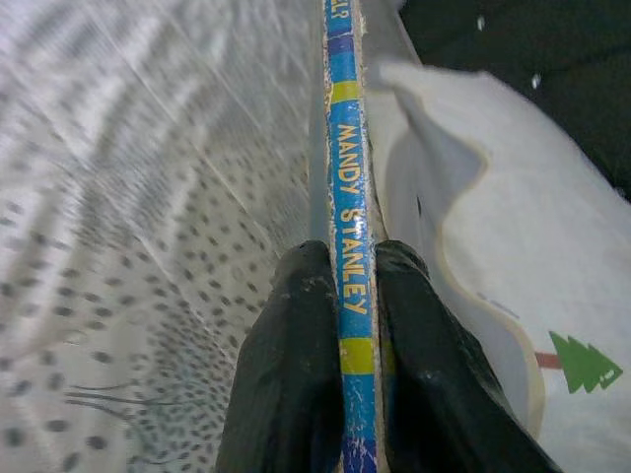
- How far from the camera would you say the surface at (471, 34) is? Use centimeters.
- 89.1 cm
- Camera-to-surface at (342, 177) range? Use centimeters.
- 8.0 cm
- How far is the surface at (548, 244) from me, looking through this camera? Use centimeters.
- 33.1 cm
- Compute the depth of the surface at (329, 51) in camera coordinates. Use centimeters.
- 9.5 cm
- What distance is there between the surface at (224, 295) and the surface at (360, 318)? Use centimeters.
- 22.6 cm
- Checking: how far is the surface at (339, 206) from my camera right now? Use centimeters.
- 7.8 cm
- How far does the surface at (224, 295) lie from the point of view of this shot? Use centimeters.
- 28.0 cm
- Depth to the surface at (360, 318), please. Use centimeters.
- 6.8 cm
